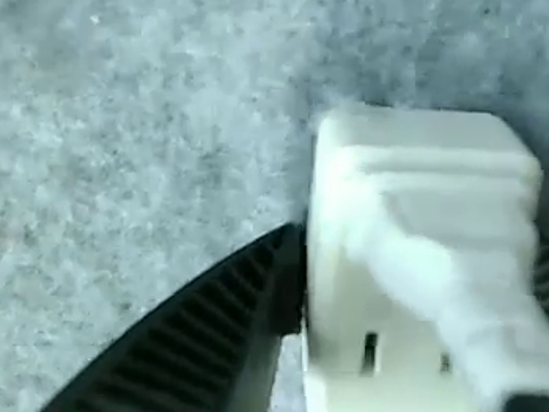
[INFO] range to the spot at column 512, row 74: 93 mm.
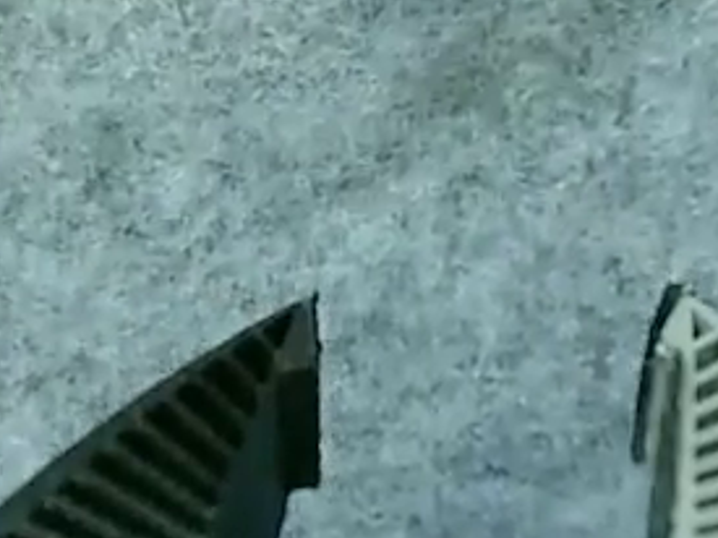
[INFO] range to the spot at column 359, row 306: 146 mm.
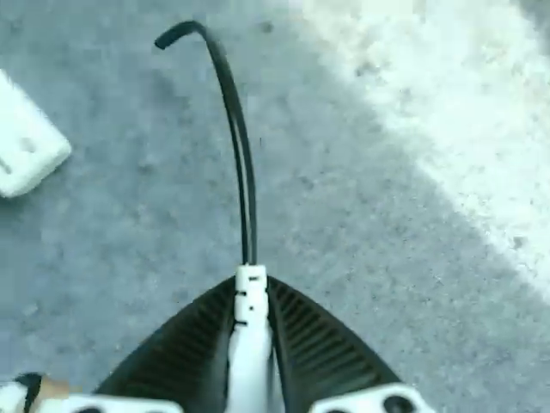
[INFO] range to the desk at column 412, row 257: 234 mm.
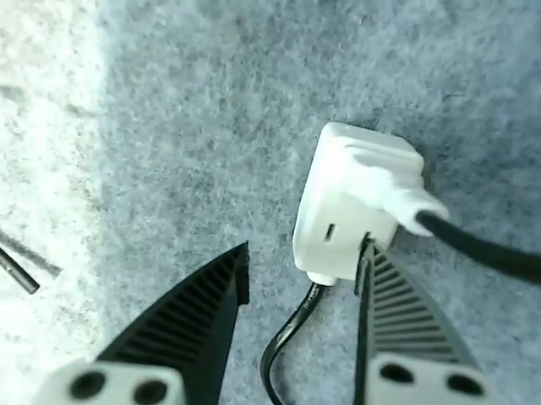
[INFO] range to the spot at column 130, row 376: 74 mm.
